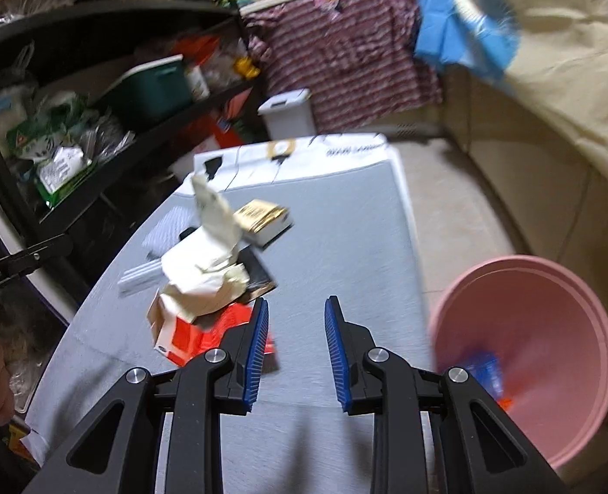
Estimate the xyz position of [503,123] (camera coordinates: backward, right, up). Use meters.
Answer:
(-0.478, 0.507, 0.307)

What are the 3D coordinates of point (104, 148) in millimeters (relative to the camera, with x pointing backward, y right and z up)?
(-418, -421, 208)

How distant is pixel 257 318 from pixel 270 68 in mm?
1250

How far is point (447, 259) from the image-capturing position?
0.62m

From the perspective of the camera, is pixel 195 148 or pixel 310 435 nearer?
pixel 310 435

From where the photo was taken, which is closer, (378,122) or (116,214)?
(116,214)

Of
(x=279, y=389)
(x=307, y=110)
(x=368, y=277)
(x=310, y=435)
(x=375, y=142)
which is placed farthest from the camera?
(x=307, y=110)

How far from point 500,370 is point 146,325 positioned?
524 millimetres

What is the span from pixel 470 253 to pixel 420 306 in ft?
1.77

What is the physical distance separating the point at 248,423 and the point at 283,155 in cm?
45.3

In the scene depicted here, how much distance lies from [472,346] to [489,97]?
63.1cm

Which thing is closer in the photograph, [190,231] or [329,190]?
[190,231]

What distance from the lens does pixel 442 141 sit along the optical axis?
110.3 cm

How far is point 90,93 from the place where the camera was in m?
0.57

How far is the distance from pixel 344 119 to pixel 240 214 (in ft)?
3.28

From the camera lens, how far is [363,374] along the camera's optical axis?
75mm

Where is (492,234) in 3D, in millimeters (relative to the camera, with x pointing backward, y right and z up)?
(-629, 544, 33)

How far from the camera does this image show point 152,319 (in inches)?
7.22

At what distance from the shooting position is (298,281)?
0.27 meters

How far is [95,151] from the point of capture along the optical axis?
39.5 cm

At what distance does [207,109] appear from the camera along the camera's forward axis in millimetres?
682

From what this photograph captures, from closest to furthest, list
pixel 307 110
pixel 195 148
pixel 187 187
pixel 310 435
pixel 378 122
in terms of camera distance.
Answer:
pixel 310 435 → pixel 187 187 → pixel 195 148 → pixel 307 110 → pixel 378 122

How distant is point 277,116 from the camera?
969mm
